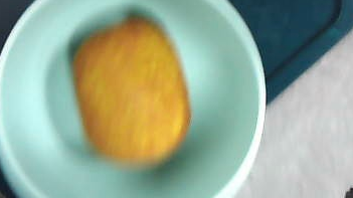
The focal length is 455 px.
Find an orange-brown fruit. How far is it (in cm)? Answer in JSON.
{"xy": [130, 104], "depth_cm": 21.5}
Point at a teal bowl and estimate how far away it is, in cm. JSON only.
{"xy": [41, 184], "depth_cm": 21.1}
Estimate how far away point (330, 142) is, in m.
0.27
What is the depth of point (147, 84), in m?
0.22
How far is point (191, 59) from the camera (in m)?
0.24
